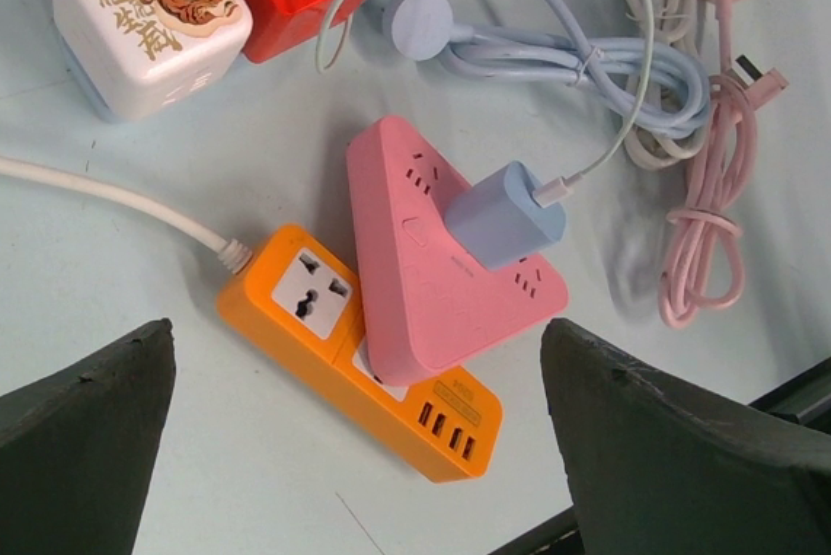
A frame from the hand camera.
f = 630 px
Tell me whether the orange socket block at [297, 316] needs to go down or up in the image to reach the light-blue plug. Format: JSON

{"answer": "up"}

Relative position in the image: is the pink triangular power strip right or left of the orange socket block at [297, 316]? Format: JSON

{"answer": "right"}

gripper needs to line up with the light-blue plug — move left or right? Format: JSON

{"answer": "right"}

